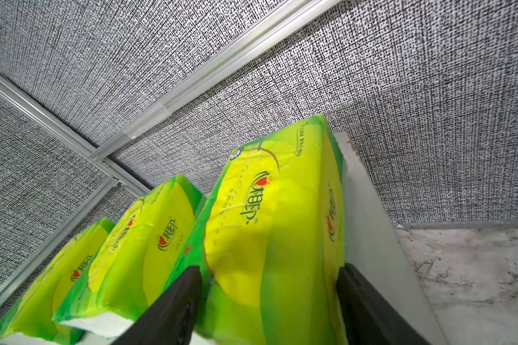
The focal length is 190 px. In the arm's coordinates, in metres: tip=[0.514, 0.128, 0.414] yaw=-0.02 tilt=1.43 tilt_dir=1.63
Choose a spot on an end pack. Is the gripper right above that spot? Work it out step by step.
End pack: pixel (275, 215)
Going straight down, the gripper lands at: (270, 277)
Error right in the image: about 0.014 m
Error up in the image: about 0.018 m
Image right, in the arm's axes = (cos(yaw), sin(yaw)) = (cos(-0.02), sin(-0.02)) = (1.000, -0.020)
Image up, in the arm's axes = (-sin(yaw), cos(yaw)) = (0.020, 1.000)
Move = error right * image right + error up * image up = 0.014 * (1.000, -0.020) + 0.018 * (0.020, 1.000) = (0.014, 0.018) m
Goal = tip + move = (0.514, 0.128) + (0.014, 0.018) = (0.528, 0.146) m
Distance to move = sqrt(0.014^2 + 0.018^2) = 0.023 m
Lined up (within 0.02 m)? 0.023 >= 0.02, so no
